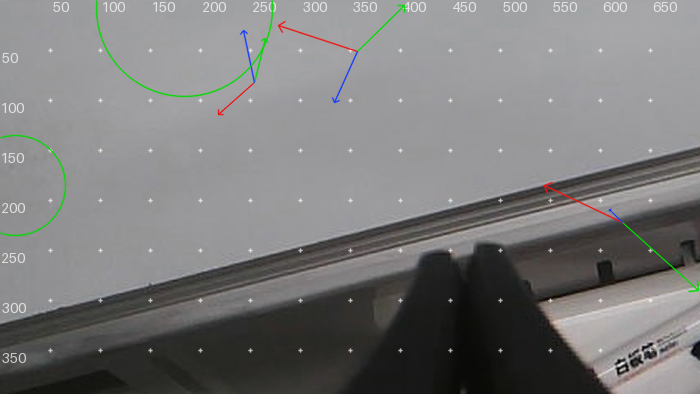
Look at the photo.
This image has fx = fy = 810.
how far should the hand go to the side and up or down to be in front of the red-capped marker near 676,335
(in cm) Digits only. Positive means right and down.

10.5, 18.0

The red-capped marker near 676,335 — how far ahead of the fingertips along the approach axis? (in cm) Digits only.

23.0

